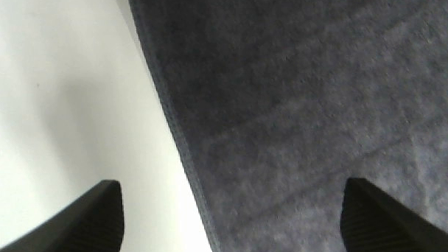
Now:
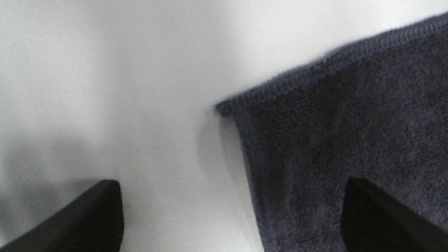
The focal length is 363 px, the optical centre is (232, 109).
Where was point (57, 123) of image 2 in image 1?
out of view
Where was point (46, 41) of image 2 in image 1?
out of view
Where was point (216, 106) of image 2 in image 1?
out of view
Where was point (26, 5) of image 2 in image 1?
out of view
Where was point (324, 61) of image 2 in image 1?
out of view
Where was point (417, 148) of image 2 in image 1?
out of view
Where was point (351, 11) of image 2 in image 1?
out of view
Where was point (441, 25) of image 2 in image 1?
out of view
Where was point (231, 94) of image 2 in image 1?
out of view
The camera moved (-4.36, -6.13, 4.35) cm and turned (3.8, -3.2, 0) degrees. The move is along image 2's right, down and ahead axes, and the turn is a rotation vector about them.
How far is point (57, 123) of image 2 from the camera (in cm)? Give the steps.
Match in image 1: out of view, so can't triangulate
Depth by eye ~ 11.5 cm
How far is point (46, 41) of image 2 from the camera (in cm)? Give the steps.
Match in image 1: out of view, so can't triangulate
Depth by eye ~ 11.1 cm
